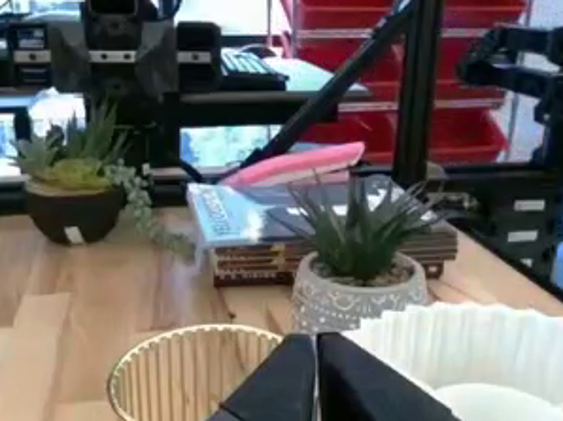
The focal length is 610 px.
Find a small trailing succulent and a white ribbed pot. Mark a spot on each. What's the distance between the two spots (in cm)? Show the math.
Small trailing succulent: at (68, 157), depth: about 67.2 cm
White ribbed pot: at (333, 304), depth: about 42.5 cm
Offset across the image: about 29.7 cm
Depth offset = 67.2 - 42.5 = 24.7 cm
Total distance = sqrt(offset across the image^2 + depth offset^2) = sqrt(29.7^2 + 24.7^2) = 38.6 cm
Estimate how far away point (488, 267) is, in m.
0.654
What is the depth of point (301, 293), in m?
0.459
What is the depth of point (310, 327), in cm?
45.0
